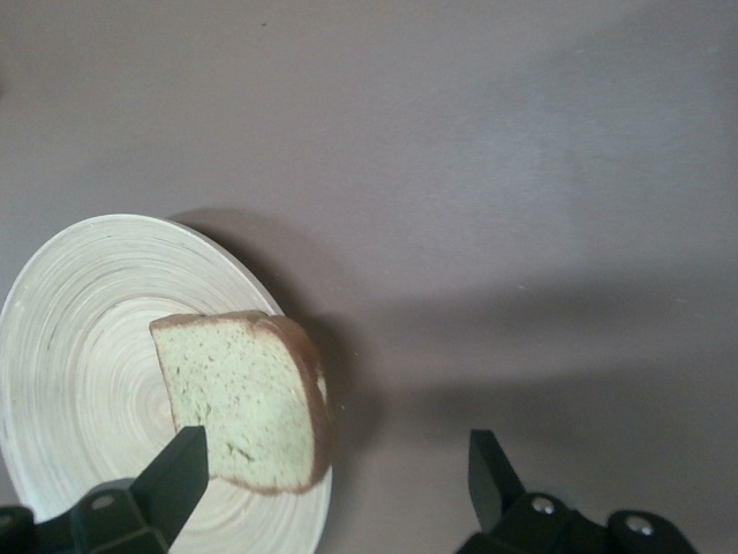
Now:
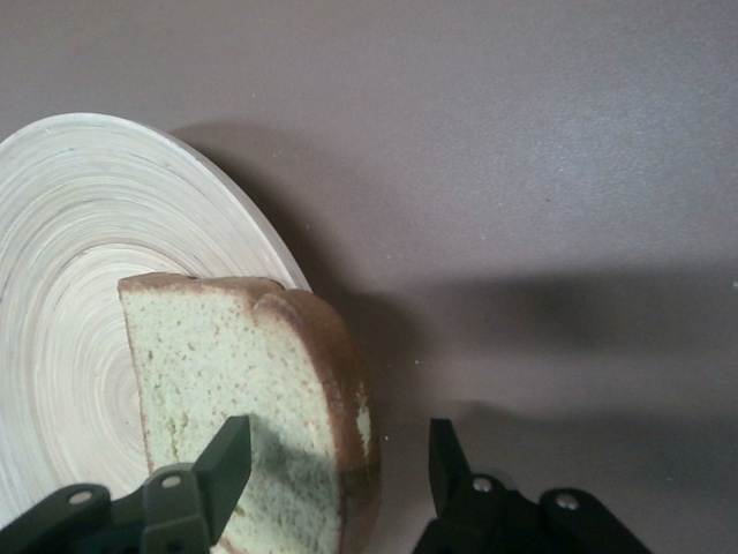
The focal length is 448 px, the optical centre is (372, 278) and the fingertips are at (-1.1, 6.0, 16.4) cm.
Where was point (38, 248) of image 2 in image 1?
[79, 306]
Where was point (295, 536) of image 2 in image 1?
[289, 460]
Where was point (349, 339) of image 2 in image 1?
[310, 340]
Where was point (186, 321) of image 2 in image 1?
[206, 343]
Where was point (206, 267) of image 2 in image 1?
[212, 307]
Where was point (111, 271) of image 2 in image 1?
[137, 317]
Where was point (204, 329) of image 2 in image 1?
[220, 346]
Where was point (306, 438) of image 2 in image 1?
[290, 398]
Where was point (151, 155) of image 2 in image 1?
[170, 238]
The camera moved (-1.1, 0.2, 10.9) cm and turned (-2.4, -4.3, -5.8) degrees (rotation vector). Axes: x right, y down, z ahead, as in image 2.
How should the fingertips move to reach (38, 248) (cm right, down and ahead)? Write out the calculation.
In image 1: (79, 306)
Lens distortion: small
Corrected for the turn = (79, 306) rotated by (2.4, 4.3, 5.8) degrees = (125, 260)
Shift in x = 125 - 38 = 87 px
Pixels from centre = 125 - 372 = -247 px
Depth = (focal length × move right - pixels from centre × move ahead) / shift = (448 × (-1.1) - (-247) × 10.9) / 87 = (-492.8 - (-2692.3)) / 87 = 2199.5 / 87 = 25.3 cm
Right of the camera ≈ -19.1 cm
Down from the camera ≈ -1.7 cm
From the fingertips = (right, down, depth) - fingertips = (-19.1, -1.7, 25.3) - (-1.1, 6.0, 16.4) = (-18.0, -7.7, 8.9) cm
Between the fingers? no
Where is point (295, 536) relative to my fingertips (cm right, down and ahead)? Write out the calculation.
In image 1: (289, 460)
Lens distortion: small
Corrected for the turn = (289, 460) rotated by (2.4, 4.3, 5.8) degrees = (308, 429)
Shift in y = 429 - 536 = -107 px
Pixels from centre = 429 - 278 = 151 px
Depth = (focal length × move down - pixels from centre × move ahead) / shift = (448 × 0.2 - 151 × 10.9) / (-107) = (89.6 - 1645.9) / (-107) = -1556.3 / (-107) = 14.5 cm
Right of the camera = (x - centre x) × depth / focal length = (295 - 372) × 14.5 / 448 = -2.5 cm
Down from the camera = (y - centre y) × depth / focal length = (536 - 278) × 14.5 / 448 = 8.4 cm
From the fingertips = (right, down, depth) - fingertips = (-2.5, 8.4, 14.5) - (-1.1, 6.0, 16.4) = (-1.4, 2.4, -1.9) cm
Between the fingers? no
